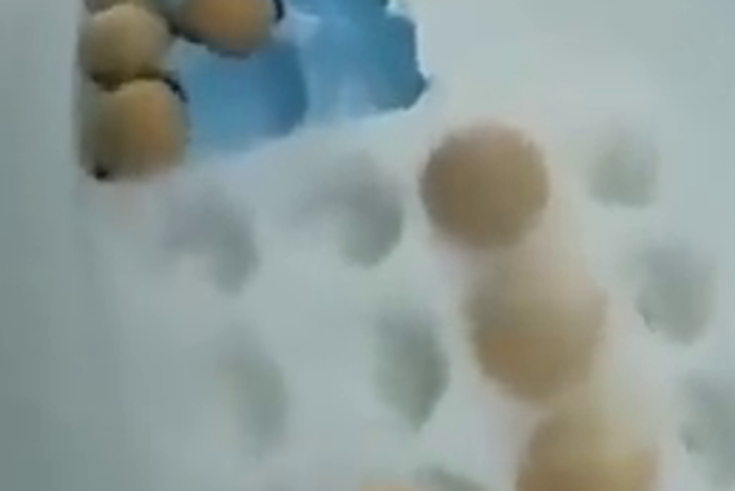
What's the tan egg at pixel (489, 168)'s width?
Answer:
4.2cm
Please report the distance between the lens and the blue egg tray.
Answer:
22.1cm
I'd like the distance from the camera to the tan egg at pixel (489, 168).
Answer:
18.9cm
